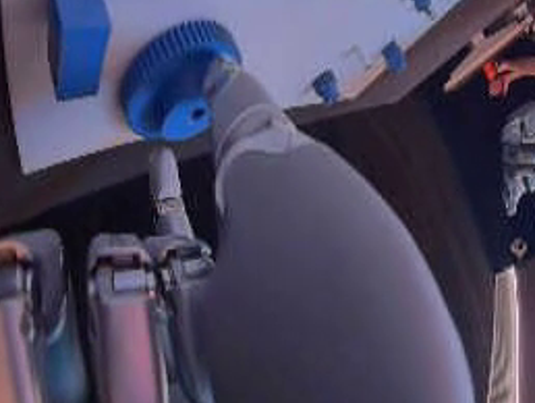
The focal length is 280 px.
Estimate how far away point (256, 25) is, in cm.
13.0
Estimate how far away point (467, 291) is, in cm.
133.9
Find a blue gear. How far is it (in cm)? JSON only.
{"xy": [181, 77], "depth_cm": 11.1}
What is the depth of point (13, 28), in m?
0.061
